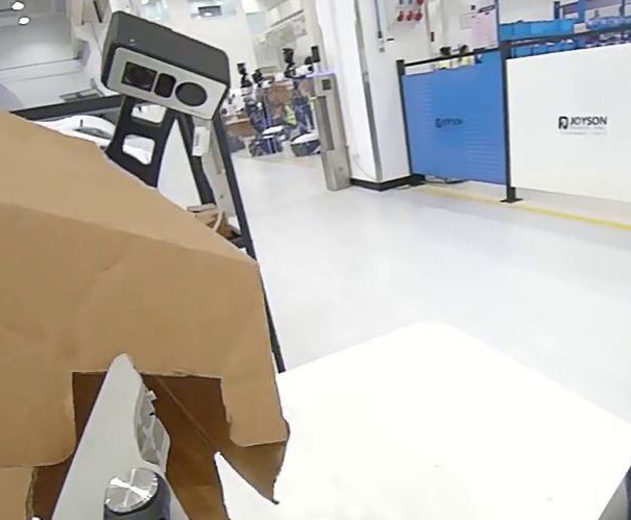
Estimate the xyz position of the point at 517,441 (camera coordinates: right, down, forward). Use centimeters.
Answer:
(19.5, 18.5, 46.6)

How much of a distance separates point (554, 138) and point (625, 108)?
56.1 cm

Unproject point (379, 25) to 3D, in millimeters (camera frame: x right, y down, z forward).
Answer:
(472, -1835, 4192)

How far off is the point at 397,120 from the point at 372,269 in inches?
77.05

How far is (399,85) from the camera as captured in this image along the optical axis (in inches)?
173.61

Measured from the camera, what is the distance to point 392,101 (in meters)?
4.421

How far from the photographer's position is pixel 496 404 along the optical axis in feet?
1.736

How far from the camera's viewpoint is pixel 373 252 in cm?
332.7

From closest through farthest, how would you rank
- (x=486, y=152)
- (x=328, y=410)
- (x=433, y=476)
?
1. (x=433, y=476)
2. (x=328, y=410)
3. (x=486, y=152)

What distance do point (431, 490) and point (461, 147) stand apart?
13.209ft

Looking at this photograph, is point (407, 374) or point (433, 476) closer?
point (433, 476)

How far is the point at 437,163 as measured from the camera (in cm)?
441.8

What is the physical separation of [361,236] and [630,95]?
1.977 m

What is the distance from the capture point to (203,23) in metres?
5.588

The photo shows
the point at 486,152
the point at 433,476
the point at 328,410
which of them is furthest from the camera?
the point at 486,152

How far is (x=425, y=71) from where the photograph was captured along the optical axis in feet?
14.032

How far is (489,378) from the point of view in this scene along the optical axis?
579 mm

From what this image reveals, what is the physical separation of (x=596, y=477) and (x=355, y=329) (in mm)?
1953

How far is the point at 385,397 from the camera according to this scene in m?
0.591

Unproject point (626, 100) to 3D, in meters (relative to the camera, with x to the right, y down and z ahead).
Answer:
(1.851, -0.994, 2.883)

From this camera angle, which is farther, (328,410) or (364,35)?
(364,35)

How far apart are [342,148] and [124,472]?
16.085 feet
